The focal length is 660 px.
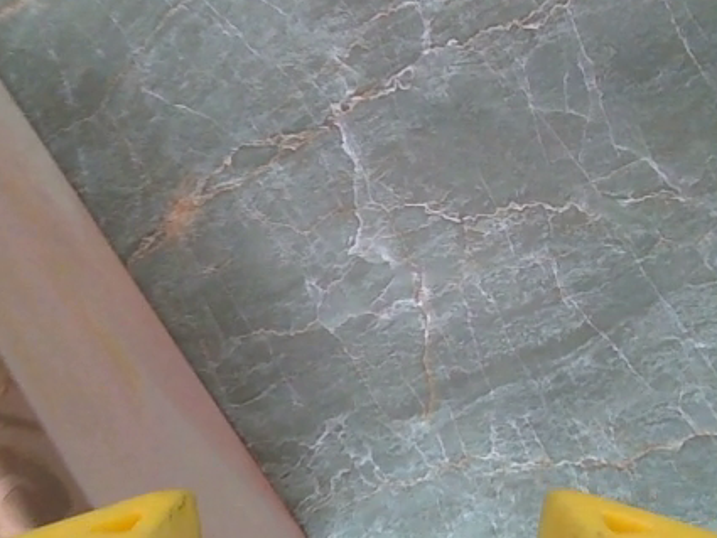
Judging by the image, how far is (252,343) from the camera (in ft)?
0.683

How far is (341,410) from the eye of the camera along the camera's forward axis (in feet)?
0.651

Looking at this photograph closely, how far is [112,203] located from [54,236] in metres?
0.029

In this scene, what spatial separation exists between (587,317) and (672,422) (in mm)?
34

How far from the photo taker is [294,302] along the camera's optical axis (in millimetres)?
203

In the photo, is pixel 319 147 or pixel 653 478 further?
pixel 319 147

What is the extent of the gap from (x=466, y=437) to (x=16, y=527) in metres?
0.113

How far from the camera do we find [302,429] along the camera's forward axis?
203mm

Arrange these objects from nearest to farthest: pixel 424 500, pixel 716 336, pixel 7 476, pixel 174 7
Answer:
pixel 7 476, pixel 716 336, pixel 424 500, pixel 174 7

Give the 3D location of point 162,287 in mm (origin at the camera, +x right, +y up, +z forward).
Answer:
(-65, -6, 219)

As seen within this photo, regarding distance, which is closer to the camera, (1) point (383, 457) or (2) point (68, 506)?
(2) point (68, 506)

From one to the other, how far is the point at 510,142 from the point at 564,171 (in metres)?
0.017

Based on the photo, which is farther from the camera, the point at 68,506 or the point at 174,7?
the point at 174,7

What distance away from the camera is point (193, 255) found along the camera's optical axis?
0.215 m

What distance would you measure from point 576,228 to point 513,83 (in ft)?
0.142

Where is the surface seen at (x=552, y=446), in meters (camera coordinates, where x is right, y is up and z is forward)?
(0.053, -0.048, 0.178)

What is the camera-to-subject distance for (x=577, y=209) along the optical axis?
0.175 meters

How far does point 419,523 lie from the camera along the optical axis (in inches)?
7.51

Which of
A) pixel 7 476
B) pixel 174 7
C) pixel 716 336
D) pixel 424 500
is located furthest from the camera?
pixel 174 7

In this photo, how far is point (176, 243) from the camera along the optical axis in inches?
8.56

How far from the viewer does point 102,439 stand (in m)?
0.160

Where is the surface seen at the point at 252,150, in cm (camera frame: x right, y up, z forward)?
(-3.3, 3.7, 20.8)

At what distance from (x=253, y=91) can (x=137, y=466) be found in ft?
0.379
